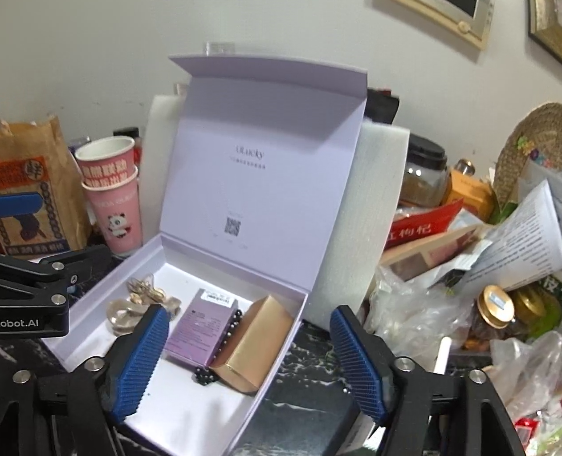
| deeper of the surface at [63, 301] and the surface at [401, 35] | surface at [401, 35] |
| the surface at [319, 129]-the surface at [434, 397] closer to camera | surface at [434, 397] |
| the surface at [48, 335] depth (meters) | 0.079 |
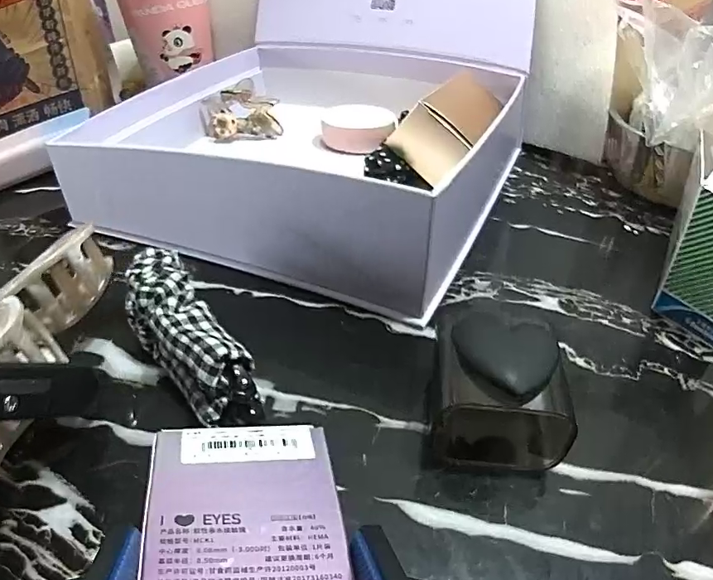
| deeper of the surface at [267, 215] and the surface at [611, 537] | surface at [267, 215] |
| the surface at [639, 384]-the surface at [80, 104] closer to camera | surface at [639, 384] |
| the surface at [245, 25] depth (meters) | 0.416 |
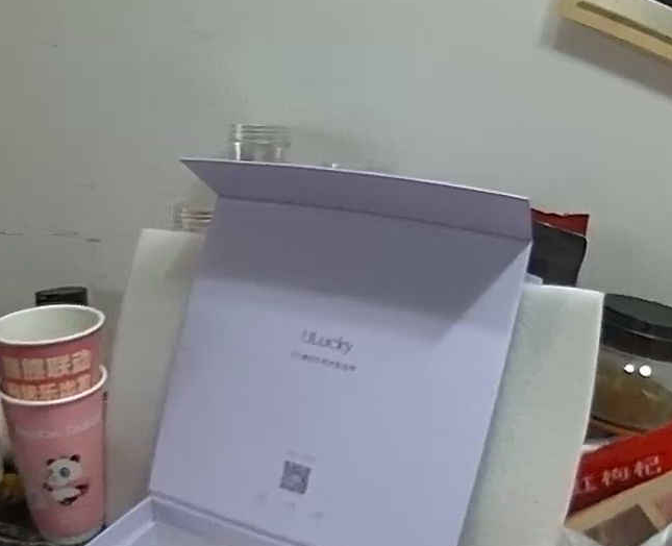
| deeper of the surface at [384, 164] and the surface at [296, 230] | surface at [384, 164] |
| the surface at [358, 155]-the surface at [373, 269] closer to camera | surface at [373, 269] |
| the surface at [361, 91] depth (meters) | 0.607 |
